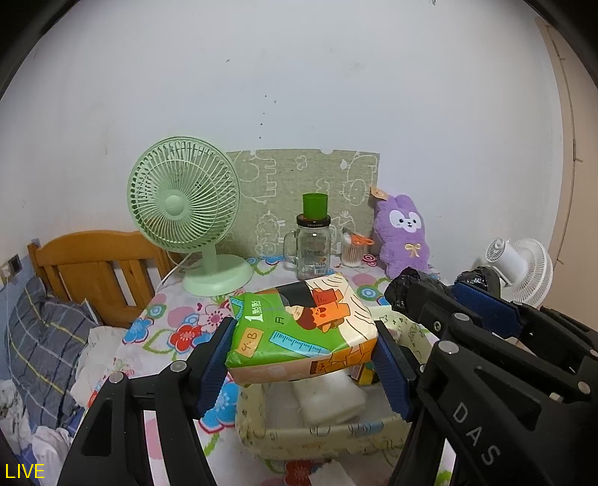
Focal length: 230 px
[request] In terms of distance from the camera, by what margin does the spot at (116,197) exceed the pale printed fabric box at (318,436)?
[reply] roughly 0.370 m
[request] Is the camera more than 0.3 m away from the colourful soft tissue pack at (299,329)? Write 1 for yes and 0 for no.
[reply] 0
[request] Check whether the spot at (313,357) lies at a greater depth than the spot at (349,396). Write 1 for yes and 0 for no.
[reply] 0
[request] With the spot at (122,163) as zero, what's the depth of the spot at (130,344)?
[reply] roughly -0.156 m
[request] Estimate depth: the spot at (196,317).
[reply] roughly 0.391 m
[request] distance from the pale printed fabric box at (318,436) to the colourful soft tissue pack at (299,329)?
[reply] roughly 0.102 m
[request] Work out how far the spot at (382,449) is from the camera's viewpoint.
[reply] roughly 0.179 m
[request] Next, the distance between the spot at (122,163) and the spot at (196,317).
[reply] roughly 0.503 m
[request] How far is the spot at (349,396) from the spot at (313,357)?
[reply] roughly 0.175 m
